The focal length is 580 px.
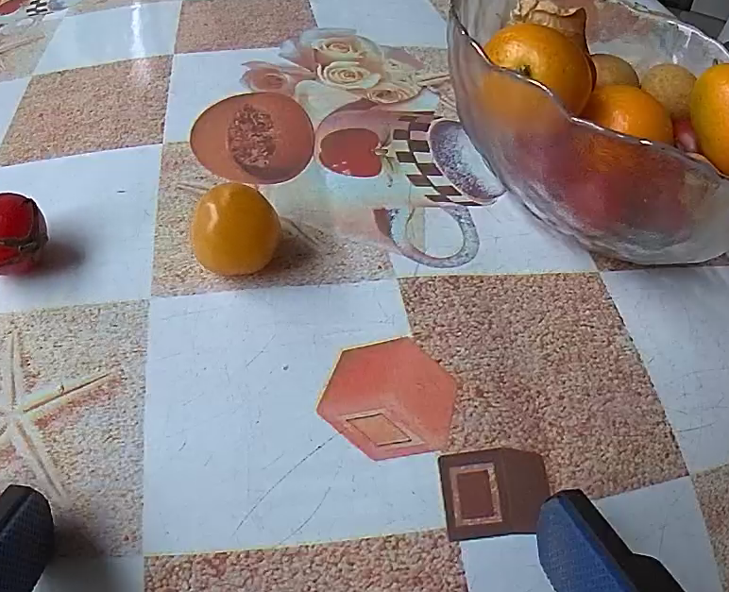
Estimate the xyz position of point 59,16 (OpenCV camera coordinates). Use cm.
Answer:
(-15.5, -15.1, 25.1)

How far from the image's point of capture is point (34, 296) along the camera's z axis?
5.46 inches

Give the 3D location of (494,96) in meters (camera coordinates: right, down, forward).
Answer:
(0.035, -0.052, 0.144)

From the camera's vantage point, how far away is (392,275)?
0.155 meters

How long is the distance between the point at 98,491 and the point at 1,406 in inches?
1.38

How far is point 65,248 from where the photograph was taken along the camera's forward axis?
15.0 centimetres

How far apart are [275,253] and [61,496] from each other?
83 mm

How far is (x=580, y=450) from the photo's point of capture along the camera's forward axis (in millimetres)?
128

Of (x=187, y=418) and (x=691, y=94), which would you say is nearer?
(x=187, y=418)

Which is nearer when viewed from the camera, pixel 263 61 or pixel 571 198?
pixel 571 198

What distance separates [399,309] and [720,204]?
0.090 meters

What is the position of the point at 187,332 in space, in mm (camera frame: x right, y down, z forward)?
(-43, 9, 137)

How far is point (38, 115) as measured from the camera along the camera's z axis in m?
0.191

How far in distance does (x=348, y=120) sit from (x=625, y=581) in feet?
0.551

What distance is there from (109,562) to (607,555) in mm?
93

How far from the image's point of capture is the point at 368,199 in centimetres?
17.3

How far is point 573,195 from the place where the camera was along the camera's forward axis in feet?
0.472

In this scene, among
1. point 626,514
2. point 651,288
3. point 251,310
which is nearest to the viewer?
point 626,514

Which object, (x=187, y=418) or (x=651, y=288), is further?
(x=651, y=288)

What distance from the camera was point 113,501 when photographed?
0.108 metres

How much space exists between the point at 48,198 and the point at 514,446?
0.499 feet

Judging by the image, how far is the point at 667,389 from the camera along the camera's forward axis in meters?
0.141

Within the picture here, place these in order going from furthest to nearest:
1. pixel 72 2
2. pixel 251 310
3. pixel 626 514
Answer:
pixel 72 2 > pixel 251 310 > pixel 626 514
